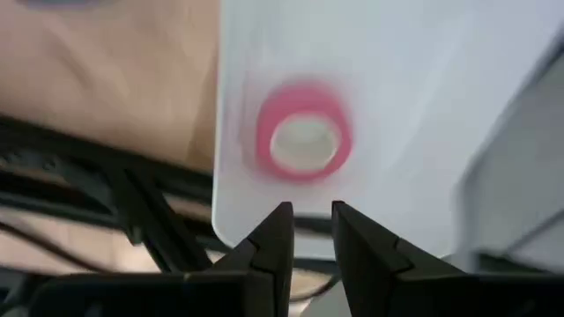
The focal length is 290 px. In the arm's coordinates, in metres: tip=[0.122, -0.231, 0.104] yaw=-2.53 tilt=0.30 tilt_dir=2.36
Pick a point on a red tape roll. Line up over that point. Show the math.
Red tape roll: pixel (303, 133)
Going straight down, the gripper lands at: (290, 94)
Error right in the picture ~ 0.010 m
Error up in the picture ~ -0.031 m
Picture right, in the arm's axes = (cos(yaw), sin(yaw)) = (cos(-2.53), sin(-2.53)) = (-0.819, -0.574)
Picture up, in the arm's axes = (-sin(yaw), cos(yaw)) = (0.574, -0.819)
Move = error right * picture right + error up * picture up = 0.010 * (-0.819, -0.574) + (-0.031) * (0.574, -0.819) = (-0.026, 0.020) m
New position = tip + move = (0.122, -0.231) + (-0.026, 0.020) = (0.096, -0.211) m
Length of the move = sqrt((-0.026)**2 + 0.020**2) = 0.033 m
Lined up before the move (within 0.02 m)? 0.033 >= 0.02, so no
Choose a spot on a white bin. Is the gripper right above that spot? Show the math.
White bin: pixel (423, 97)
Going straight down, the gripper lands at: (290, 94)
Error right in the picture ~ 0.092 m
Error up in the picture ~ -0.002 m
Picture right, in the arm's axes = (cos(yaw), sin(yaw)) = (cos(-2.53), sin(-2.53)) = (-0.819, -0.574)
Picture up, in the arm's axes = (-sin(yaw), cos(yaw)) = (0.574, -0.819)
Move = error right * picture right + error up * picture up = 0.092 * (-0.819, -0.574) + (-0.002) * (0.574, -0.819) = (-0.076, -0.051) m
New position = tip + move = (0.122, -0.231) + (-0.076, -0.051) = (0.046, -0.282) m
Length of the move = sqrt((-0.076)**2 + (-0.051)**2) = 0.092 m
Lined up (within 0.02 m)? 0.092 >= 0.02, so no
